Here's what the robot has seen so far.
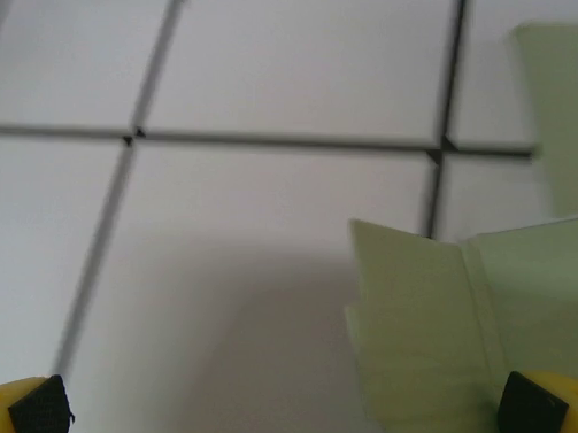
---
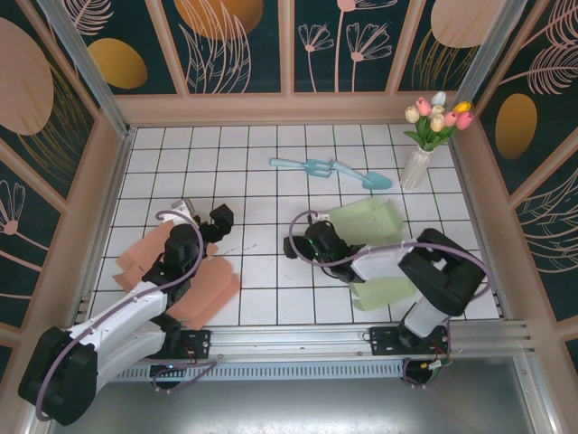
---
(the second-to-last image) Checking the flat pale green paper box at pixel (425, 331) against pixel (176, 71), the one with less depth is the flat pale green paper box at pixel (425, 331).
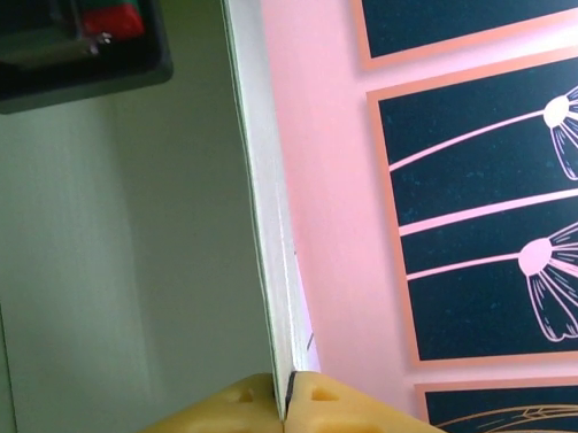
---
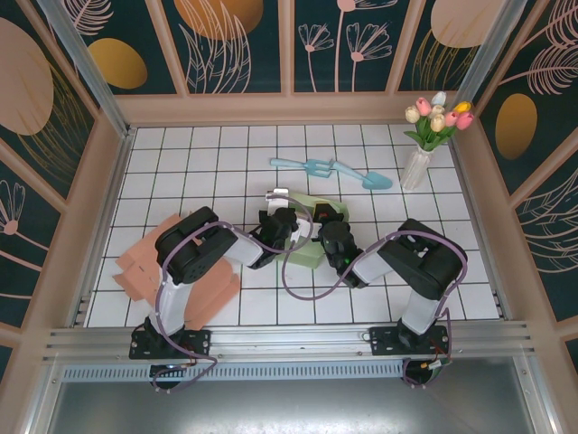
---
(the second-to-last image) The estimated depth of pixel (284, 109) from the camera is 20 in.
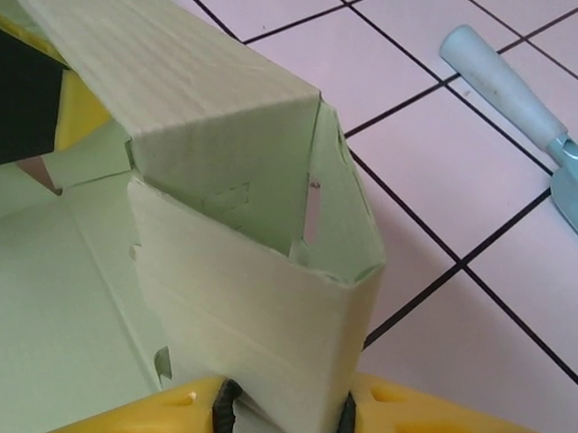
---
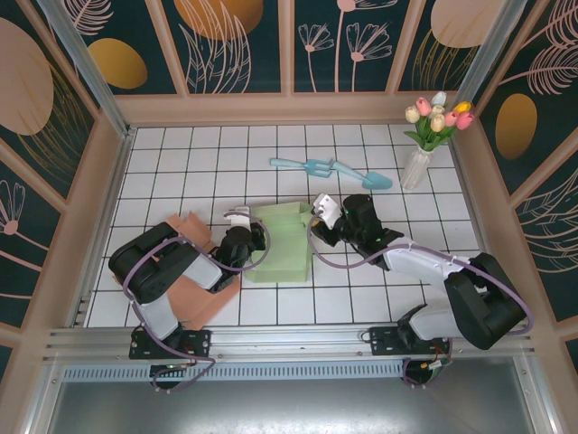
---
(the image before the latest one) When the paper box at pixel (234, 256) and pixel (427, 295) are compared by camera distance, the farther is pixel (427, 295).
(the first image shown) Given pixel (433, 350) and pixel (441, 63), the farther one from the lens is pixel (441, 63).
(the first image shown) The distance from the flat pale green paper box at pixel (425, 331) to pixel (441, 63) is 3 in.
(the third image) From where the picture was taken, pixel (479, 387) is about 21 in away.
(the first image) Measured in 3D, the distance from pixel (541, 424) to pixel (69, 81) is 7 in.
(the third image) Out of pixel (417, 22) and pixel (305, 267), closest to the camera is pixel (417, 22).
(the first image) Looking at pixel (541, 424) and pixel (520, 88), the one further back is pixel (520, 88).
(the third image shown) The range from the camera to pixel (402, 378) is 22 in.
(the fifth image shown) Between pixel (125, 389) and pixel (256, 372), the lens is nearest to pixel (256, 372).
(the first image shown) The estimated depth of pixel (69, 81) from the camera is 7 in.
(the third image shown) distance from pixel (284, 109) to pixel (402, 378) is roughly 14 in
